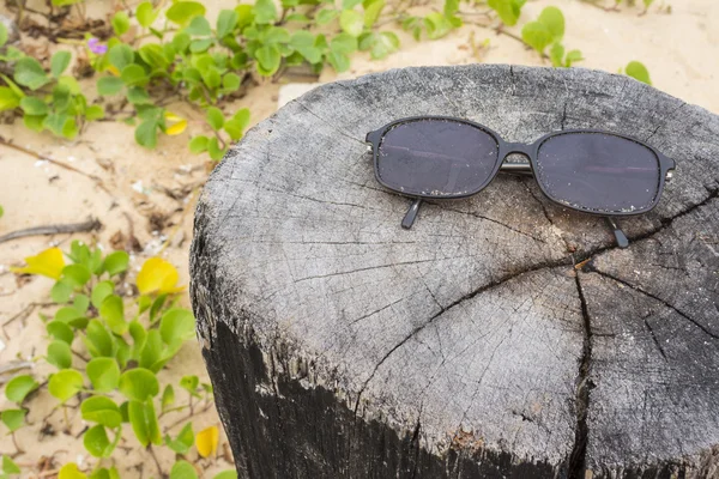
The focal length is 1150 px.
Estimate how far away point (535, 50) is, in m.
1.018
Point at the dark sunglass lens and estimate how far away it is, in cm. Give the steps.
Location: (598, 173)
Opposite edges: (537, 161), (658, 183)
Size in pixels = √((658 − 537)² + (183 − 161)²) = 123 px
True size ≈ 5.6 cm
Depth = focal length × true size ÷ size in pixels = 1150 × 5.6 ÷ 123 = 52.4 cm
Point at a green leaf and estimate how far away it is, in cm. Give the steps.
Location: (144, 422)
Opposite edges: (134, 400), (152, 443)
Size in pixels = √((152 − 134)² + (443 − 400)²) = 47 px
True size ≈ 2.8 cm
Depth = focal length × true size ÷ size in pixels = 1150 × 2.8 ÷ 47 = 68.5 cm
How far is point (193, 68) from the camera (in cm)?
93.8
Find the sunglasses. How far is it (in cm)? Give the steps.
Location: (550, 164)
Opposite edges: (368, 147), (670, 179)
Size in pixels = √((670 − 368)² + (179 − 147)²) = 304 px
True size ≈ 13.9 cm
Depth = focal length × true size ÷ size in pixels = 1150 × 13.9 ÷ 304 = 52.6 cm
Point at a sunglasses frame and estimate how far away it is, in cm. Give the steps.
Location: (526, 152)
Opposite edges: (366, 140), (670, 176)
Size in pixels = √((670 − 366)² + (176 − 140)²) = 306 px
True size ≈ 14.0 cm
Depth = focal length × true size ÷ size in pixels = 1150 × 14.0 ÷ 306 = 52.6 cm
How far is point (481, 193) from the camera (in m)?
0.530
